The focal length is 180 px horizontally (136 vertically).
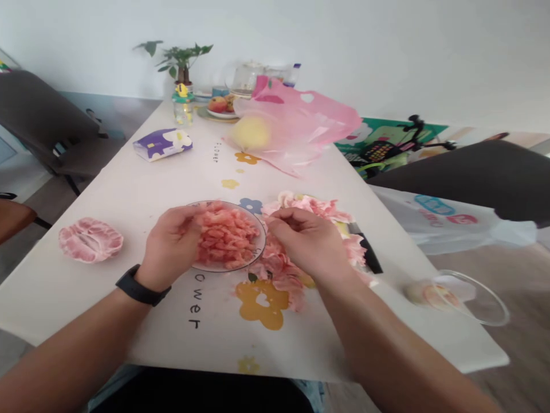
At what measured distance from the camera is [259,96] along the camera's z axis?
620 mm

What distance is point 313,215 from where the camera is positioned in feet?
0.860

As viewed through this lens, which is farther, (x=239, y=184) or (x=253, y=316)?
(x=239, y=184)

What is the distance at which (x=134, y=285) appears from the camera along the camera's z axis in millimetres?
169

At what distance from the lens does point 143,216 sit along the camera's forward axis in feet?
1.033

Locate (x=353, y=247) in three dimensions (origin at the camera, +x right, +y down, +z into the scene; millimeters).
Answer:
(145, 109, 444)

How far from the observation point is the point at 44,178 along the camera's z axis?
2.859 feet

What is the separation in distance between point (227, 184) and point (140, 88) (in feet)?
3.593

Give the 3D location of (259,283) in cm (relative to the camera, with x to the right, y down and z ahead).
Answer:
(-2.8, 18.4, 33.3)

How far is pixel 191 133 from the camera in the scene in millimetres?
661

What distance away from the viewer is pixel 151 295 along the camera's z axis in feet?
0.582

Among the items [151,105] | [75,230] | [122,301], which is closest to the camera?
[122,301]

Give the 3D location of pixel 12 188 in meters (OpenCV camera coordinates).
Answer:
(-1.791, -0.180, 0.680)

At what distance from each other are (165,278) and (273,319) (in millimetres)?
210

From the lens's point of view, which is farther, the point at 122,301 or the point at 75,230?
the point at 75,230

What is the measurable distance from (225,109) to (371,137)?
3.747 feet

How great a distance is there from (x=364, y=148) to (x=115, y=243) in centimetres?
182.3

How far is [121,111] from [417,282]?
1.643 metres

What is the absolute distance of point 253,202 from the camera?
483mm

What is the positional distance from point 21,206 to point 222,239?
0.875 meters

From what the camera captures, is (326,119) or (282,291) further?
(326,119)

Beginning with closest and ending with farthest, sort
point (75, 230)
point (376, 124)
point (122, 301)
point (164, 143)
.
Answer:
point (122, 301) < point (75, 230) < point (164, 143) < point (376, 124)

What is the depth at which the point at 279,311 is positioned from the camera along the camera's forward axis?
316 millimetres
